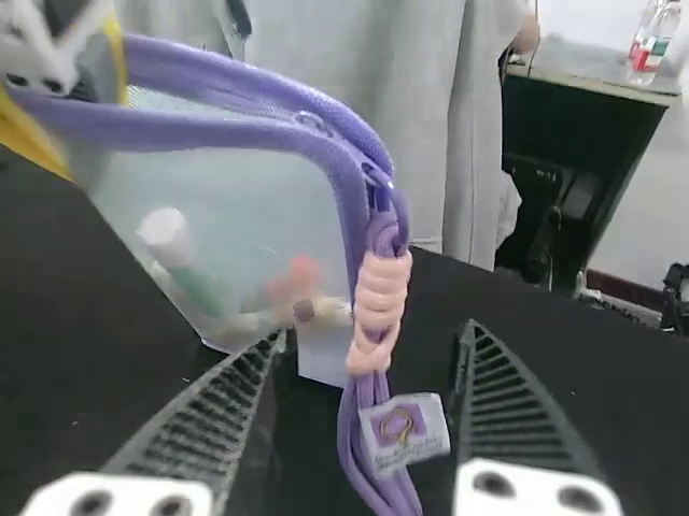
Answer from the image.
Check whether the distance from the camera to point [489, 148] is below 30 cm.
No
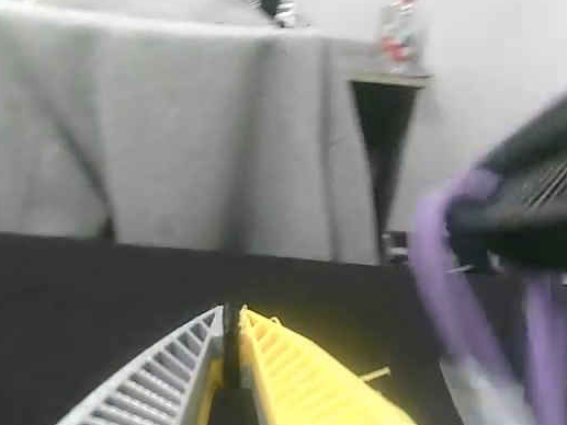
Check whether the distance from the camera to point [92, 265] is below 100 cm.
Yes
